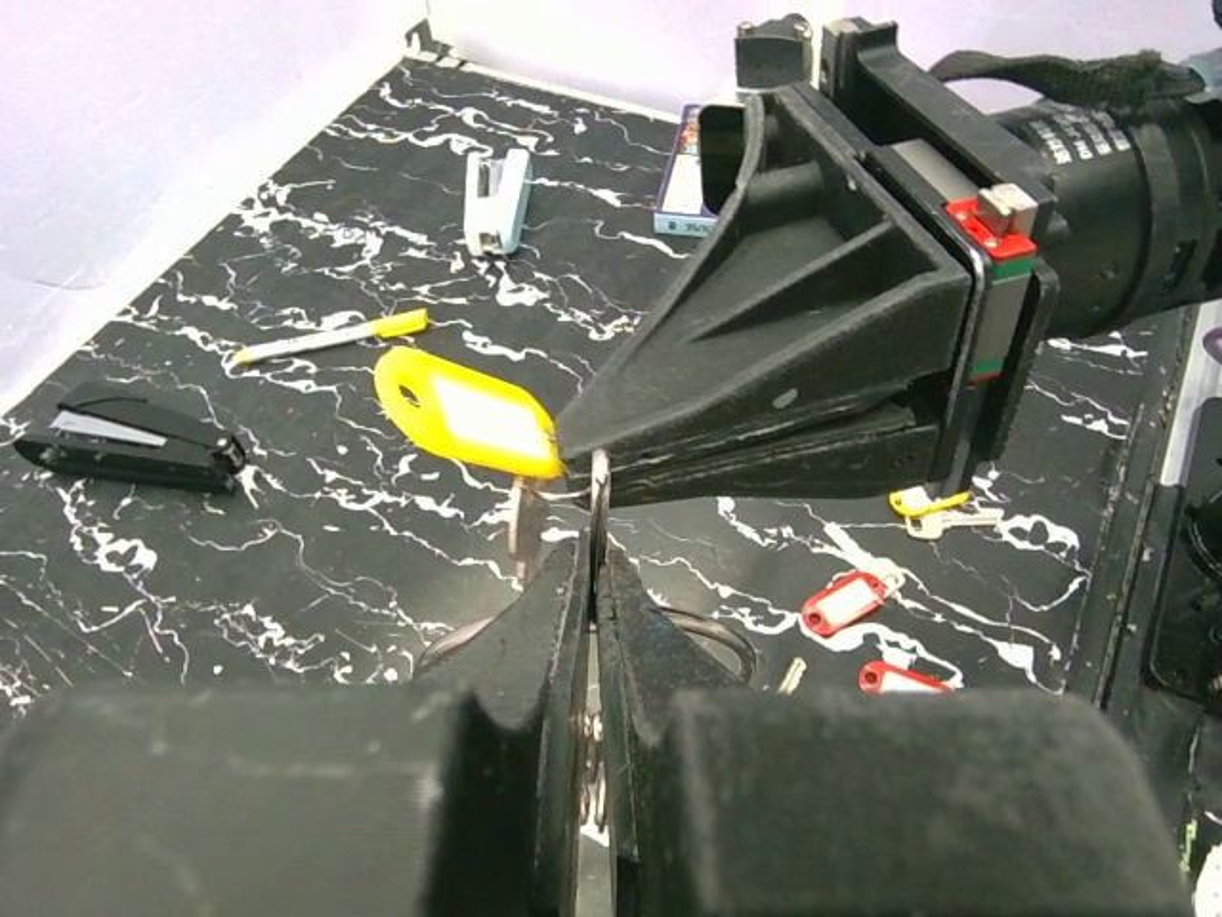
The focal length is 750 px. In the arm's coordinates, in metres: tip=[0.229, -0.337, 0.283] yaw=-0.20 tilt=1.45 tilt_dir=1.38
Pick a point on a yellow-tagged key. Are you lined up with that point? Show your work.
Yellow-tagged key: at (468, 409)
Spot straight below the gripper: (628, 796)
Offset right in the image: about -0.019 m
Offset up in the image: about 0.017 m
Image right, in the arm's axes = (cos(yaw), sin(yaw)) = (cos(-0.20), sin(-0.20)) = (0.980, -0.199)
Image up, in the arm's axes = (-sin(yaw), cos(yaw)) = (0.199, 0.980)
Move = offset right * image right + offset up * image up = -0.019 * (0.980, -0.199) + 0.017 * (0.199, 0.980) = (-0.015, 0.020) m
New position = tip + move = (0.229, -0.337) + (-0.015, 0.020) = (0.214, -0.317) m
Distance to move = sqrt((-0.015)^2 + 0.020^2) = 0.025 m
Lined up (within 0.02 m)? 0.025 >= 0.02, so no
